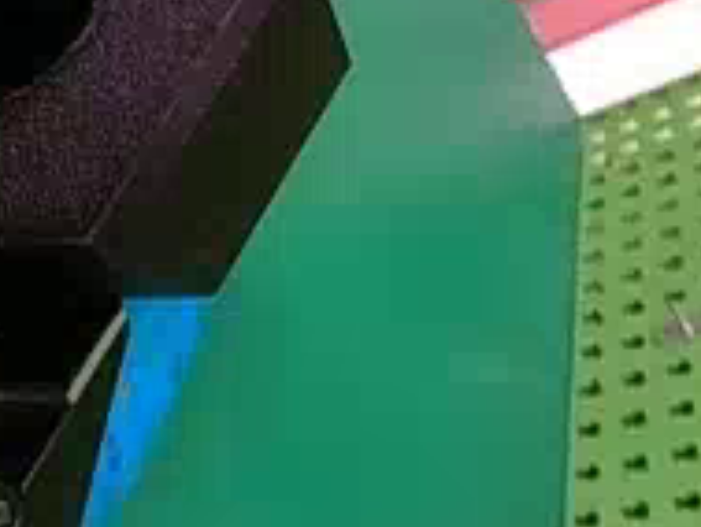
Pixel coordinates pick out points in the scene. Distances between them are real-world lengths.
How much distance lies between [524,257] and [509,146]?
0.147 m

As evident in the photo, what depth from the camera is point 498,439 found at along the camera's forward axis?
0.691 metres

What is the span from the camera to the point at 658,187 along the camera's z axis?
38.45 inches

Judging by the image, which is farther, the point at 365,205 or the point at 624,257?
the point at 624,257

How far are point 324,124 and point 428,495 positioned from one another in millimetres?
289

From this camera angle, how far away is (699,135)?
99.5 centimetres

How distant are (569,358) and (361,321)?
372 mm

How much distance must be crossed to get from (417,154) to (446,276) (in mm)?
118

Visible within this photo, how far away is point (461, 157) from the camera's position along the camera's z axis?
804 mm

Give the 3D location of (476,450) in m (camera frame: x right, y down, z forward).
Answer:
(0.105, 0.155, 0.659)

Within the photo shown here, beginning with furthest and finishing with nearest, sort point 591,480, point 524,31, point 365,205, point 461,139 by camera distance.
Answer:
point 524,31, point 461,139, point 591,480, point 365,205

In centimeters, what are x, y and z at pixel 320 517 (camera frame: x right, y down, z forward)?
(-1.6, 15.3, 49.6)

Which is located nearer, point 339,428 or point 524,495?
point 339,428

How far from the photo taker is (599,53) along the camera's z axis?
4.943ft

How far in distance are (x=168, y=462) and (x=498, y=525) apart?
328 millimetres

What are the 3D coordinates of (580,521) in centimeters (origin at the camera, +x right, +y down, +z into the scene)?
(21.8, 24.5, 73.8)

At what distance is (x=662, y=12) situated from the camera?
57.86 inches

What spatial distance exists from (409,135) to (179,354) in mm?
451

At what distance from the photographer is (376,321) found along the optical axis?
1.971 feet

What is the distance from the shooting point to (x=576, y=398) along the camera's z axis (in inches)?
32.76

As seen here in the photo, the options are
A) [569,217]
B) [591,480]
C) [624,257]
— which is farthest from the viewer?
[569,217]

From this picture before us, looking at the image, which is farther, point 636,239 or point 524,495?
point 636,239

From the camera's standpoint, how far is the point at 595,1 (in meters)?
1.688
